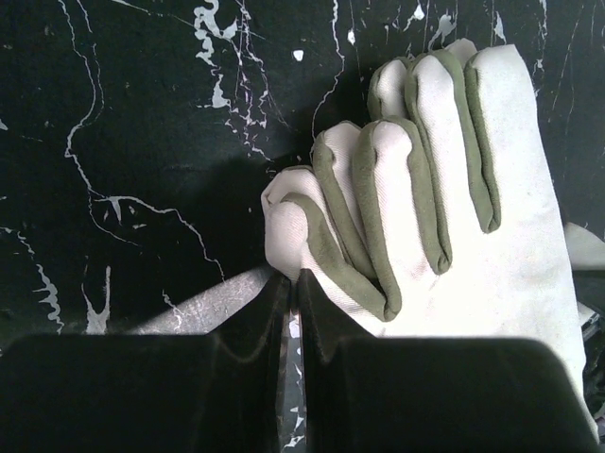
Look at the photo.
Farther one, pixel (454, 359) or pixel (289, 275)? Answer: Pixel (289, 275).
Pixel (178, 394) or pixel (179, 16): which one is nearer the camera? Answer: Pixel (178, 394).
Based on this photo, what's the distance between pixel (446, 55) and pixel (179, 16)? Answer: 0.100 m.
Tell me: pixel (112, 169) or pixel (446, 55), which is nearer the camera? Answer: Pixel (112, 169).
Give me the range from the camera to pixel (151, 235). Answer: 0.134 m.
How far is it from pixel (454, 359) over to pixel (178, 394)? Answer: 0.024 m.
